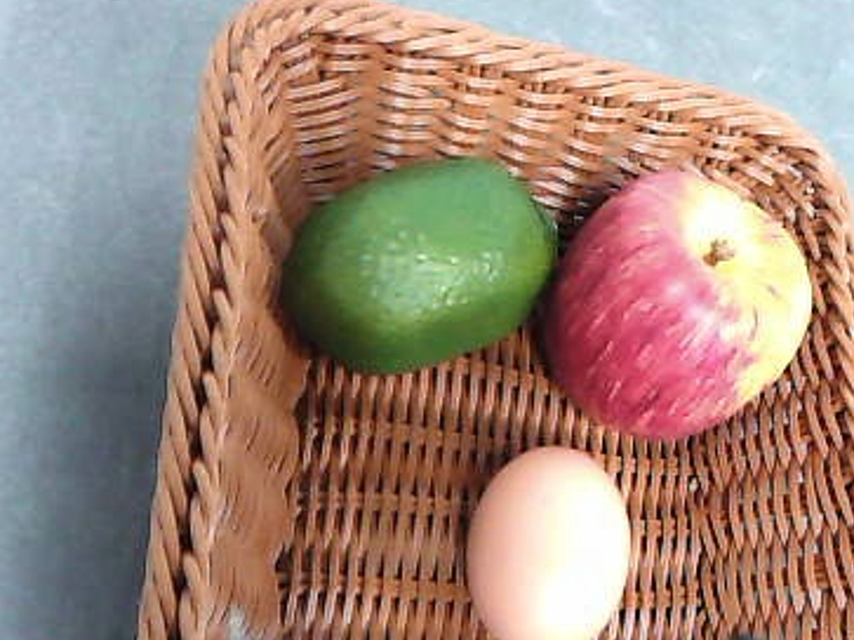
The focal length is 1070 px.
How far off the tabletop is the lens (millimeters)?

297 mm

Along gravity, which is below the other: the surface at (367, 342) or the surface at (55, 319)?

the surface at (55, 319)

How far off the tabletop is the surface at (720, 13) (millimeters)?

0 mm

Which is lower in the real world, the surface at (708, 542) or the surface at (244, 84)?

the surface at (708, 542)

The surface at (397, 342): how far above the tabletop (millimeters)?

48 mm

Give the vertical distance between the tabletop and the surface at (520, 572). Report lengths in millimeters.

45 mm

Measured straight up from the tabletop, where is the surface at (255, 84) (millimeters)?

64 mm

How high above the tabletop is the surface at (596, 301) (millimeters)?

63 mm

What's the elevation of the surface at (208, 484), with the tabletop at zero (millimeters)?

66 mm

